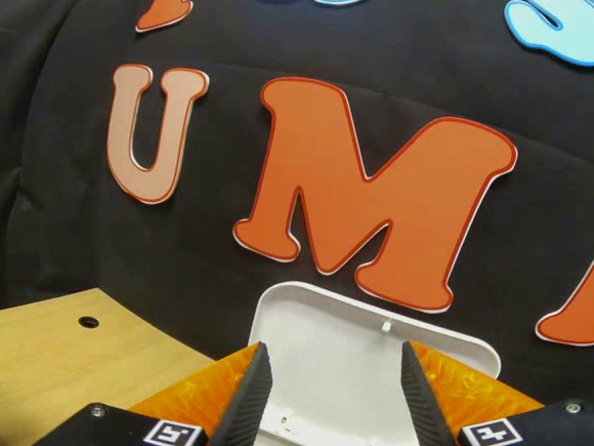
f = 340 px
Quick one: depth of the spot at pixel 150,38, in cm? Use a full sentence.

The range from the camera to the spot at pixel 150,38 is 48.8 centimetres.

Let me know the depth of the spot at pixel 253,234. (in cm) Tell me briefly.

The spot at pixel 253,234 sits 48.0 centimetres from the camera.

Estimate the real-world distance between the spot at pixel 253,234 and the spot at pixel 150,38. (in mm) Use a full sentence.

The actual distance between the spot at pixel 253,234 and the spot at pixel 150,38 is close to 470 millimetres.

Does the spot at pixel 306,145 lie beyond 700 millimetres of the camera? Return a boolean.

False

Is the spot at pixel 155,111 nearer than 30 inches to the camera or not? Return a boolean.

True

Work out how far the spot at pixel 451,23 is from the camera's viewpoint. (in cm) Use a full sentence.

The spot at pixel 451,23 lies at roughly 30.2 centimetres from the camera.

